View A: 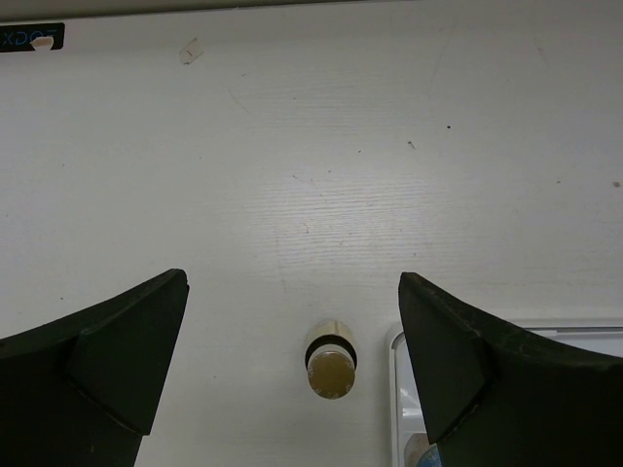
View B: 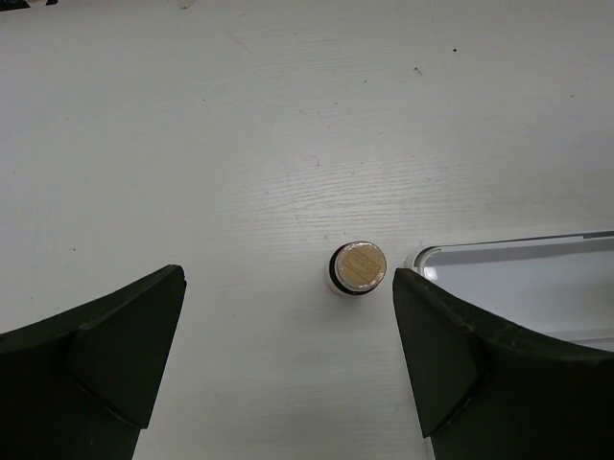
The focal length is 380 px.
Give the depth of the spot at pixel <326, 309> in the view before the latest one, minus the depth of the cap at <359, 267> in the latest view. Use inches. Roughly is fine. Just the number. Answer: 7
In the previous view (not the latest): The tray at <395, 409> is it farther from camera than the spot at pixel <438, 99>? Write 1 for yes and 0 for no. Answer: 0
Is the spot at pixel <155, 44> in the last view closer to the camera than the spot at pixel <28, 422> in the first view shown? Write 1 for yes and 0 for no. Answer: 0
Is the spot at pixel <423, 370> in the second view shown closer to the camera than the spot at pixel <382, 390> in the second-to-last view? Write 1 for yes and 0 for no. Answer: 1
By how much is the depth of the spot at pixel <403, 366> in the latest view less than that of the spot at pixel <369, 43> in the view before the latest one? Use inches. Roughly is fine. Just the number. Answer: 3
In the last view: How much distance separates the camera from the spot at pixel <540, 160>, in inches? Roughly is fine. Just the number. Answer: 14
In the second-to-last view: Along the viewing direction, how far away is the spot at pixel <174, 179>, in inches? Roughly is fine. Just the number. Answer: 16
